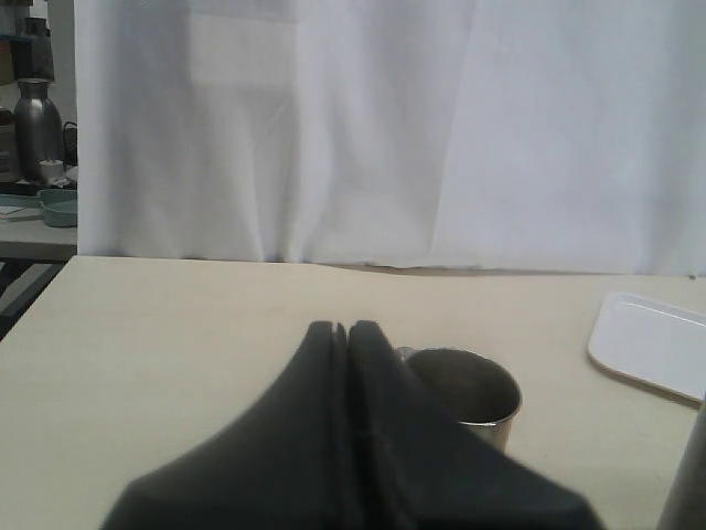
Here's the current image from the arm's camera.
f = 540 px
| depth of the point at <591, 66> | 26 inches |
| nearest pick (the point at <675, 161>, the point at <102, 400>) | the point at <102, 400> |
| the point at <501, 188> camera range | 27 inches |
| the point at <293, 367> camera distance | 4 inches |
